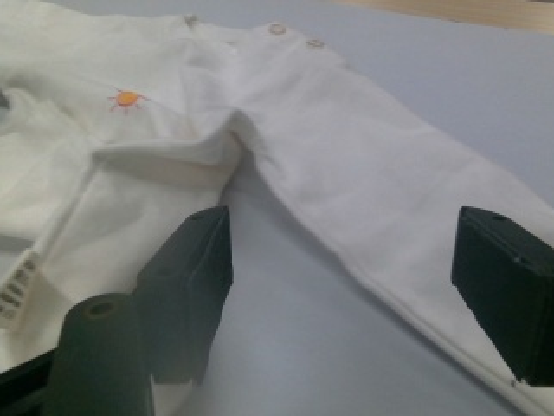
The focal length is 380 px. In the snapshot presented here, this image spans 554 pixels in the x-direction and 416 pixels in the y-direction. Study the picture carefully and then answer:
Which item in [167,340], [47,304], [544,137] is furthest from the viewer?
[544,137]

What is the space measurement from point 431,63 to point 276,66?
112 millimetres

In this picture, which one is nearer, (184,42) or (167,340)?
(167,340)

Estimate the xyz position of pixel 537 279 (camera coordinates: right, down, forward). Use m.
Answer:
(0.048, 0.013, 0.065)

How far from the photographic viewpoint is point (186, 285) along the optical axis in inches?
2.75

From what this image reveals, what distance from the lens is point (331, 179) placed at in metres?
0.21

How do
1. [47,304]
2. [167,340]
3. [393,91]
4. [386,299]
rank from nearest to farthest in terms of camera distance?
[167,340] < [47,304] < [386,299] < [393,91]

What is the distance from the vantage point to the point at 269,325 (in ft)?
0.53

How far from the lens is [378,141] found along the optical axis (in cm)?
21.8

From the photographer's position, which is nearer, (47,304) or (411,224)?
(47,304)

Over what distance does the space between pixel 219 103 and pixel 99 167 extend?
121mm

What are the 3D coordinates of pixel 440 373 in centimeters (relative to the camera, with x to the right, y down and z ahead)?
(6.2, 6.3, 13.7)

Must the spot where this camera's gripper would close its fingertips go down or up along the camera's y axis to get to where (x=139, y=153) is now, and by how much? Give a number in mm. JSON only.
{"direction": "up", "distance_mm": 30}

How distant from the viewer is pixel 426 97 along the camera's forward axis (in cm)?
23.7

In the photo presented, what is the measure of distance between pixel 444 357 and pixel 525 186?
0.10 meters

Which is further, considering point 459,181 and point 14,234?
point 14,234

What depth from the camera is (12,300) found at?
129mm

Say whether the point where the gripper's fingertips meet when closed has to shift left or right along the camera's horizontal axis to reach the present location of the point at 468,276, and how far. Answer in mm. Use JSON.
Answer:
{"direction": "right", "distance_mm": 29}

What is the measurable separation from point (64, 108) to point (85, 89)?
0.073 ft

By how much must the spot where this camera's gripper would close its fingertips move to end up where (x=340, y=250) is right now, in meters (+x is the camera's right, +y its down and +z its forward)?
(0.012, 0.014, 0.065)

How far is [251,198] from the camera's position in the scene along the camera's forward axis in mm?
208

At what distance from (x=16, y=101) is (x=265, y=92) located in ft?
0.61

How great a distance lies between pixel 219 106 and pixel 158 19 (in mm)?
163

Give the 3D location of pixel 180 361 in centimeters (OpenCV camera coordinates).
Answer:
(-1.8, 2.9, 7.2)

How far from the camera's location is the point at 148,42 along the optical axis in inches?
13.40

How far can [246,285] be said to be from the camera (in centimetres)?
17.6

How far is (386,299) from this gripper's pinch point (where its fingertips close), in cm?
6.4
